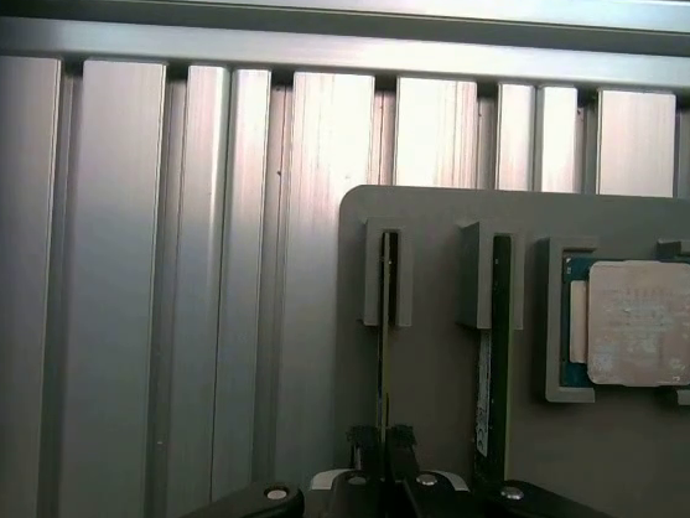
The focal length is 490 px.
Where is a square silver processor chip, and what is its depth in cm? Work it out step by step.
Position in the image: (643, 304)
Opposite edges: (641, 386), (646, 262)
Apparent span = √((646 − 641)² + (386 − 262)²) = 124 px
Actual span ≈ 4.3 cm
Depth = focal length × actual span / apparent span = 490 × 4.3 / 124 = 17.0 cm
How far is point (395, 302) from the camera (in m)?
0.160
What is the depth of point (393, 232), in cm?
15.8
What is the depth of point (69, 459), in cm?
17.9
